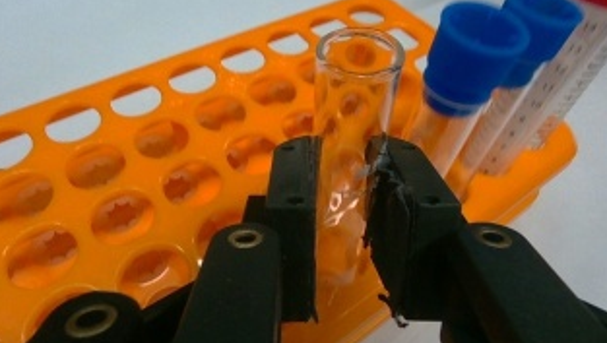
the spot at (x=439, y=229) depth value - 7.5 cm
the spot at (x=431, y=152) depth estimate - 8.5 cm
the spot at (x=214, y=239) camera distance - 7.3 cm
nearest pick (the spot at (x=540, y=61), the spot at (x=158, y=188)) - the spot at (x=540, y=61)
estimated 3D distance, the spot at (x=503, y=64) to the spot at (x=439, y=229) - 3.1 cm
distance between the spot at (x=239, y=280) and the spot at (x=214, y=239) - 1.3 cm
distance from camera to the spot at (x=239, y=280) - 6.3 cm
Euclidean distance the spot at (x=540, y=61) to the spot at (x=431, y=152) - 3.4 cm
